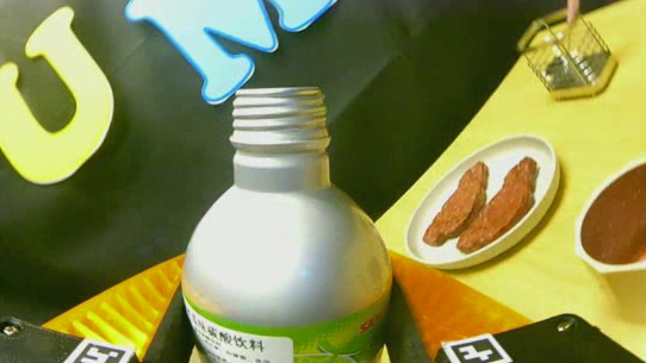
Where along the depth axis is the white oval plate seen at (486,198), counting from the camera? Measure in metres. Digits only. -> 0.378
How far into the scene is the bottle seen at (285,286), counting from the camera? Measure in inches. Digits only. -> 3.7
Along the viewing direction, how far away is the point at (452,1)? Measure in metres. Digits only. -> 0.681
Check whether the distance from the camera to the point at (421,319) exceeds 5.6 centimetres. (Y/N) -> Y.
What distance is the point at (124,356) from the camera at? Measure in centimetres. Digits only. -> 7.3
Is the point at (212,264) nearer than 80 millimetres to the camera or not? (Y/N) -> N.
